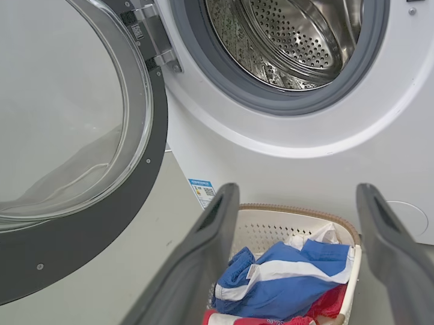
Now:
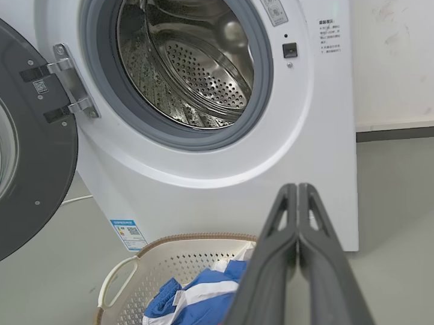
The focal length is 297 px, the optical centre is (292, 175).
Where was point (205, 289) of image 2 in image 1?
[281, 268]
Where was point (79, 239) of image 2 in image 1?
[159, 193]
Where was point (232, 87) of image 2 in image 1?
[318, 44]
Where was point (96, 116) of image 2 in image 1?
[179, 70]
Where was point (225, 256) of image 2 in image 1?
[301, 233]
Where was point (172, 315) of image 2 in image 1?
[244, 288]
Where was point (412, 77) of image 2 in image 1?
out of view
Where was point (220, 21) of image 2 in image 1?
out of view
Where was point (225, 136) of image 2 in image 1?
[316, 99]
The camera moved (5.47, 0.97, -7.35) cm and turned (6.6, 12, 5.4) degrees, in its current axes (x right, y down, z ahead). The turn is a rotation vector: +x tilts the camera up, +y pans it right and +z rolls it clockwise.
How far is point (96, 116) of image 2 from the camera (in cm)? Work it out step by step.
In image 1: (179, 70)
Lens distortion: small
Corrected for the turn = (179, 70) rotated by (-6.6, -12, -5.4) degrees = (97, 113)
Disparity in y = 113 - 116 = -3 px, too small to triangulate
Depth ≈ 58.5 cm
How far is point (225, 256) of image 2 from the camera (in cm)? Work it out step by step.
In image 1: (301, 233)
Lens distortion: small
Corrected for the turn = (301, 233) rotated by (-6.6, -12, -5.4) degrees = (245, 273)
Disparity in x = 245 - 225 = 20 px
Pixels from centre = 245 - 292 = -47 px
Depth = (focal length * move right - pixels from centre * move ahead) / disparity = (297 * 5.47 - (-47) * (-7.35)) / 20 = (1624.59 - 345.45) / 20 = 1279.14 / 20 = 64.0 cm
